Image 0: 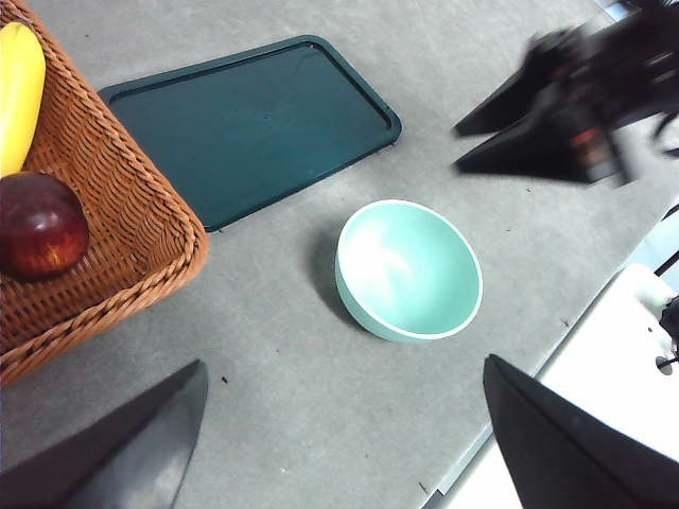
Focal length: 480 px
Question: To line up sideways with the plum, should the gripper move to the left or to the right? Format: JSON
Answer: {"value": "left"}

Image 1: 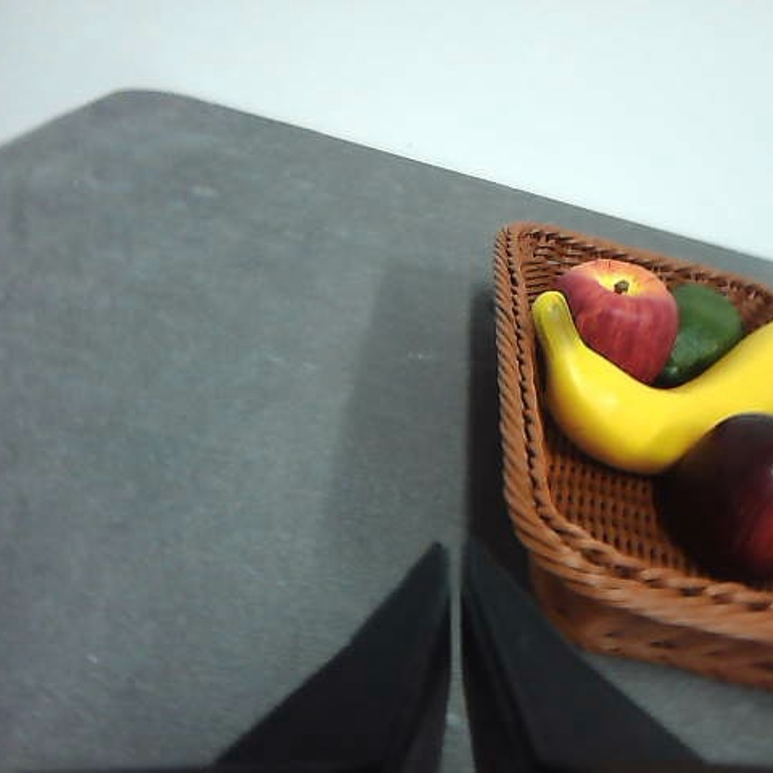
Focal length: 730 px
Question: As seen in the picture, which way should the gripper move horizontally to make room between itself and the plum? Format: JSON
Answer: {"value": "left"}

